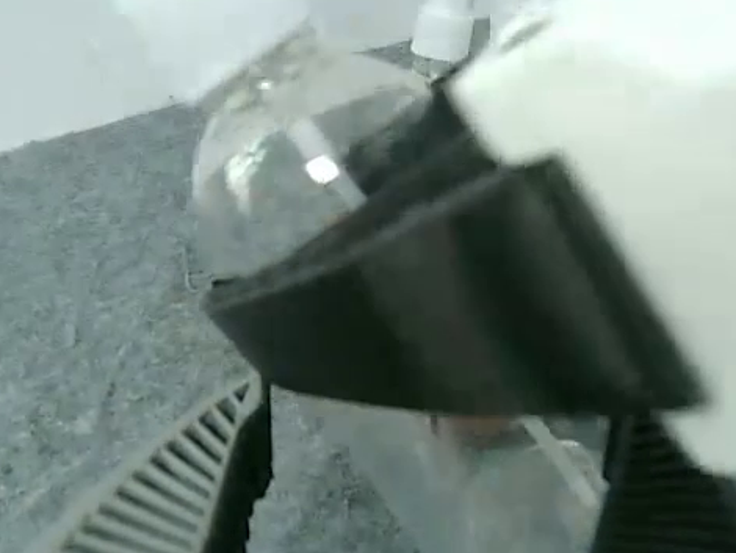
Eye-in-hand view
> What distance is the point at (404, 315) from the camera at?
roughly 0.071 m
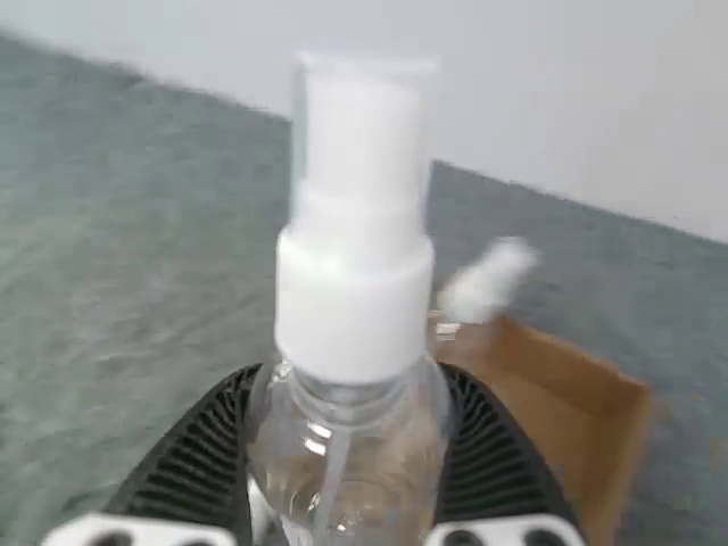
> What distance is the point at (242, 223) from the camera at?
roughly 0.440 m
